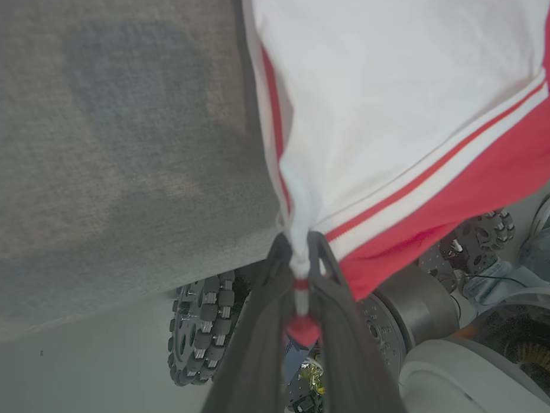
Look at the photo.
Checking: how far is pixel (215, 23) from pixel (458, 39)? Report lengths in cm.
Around 10.0 cm.
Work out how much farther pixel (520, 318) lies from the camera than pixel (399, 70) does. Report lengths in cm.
It's 17.5 cm farther away.
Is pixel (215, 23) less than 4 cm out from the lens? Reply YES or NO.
NO
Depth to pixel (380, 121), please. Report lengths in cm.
It's about 11.5 cm away.
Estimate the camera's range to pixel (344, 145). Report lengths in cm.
11.2 cm from the camera.
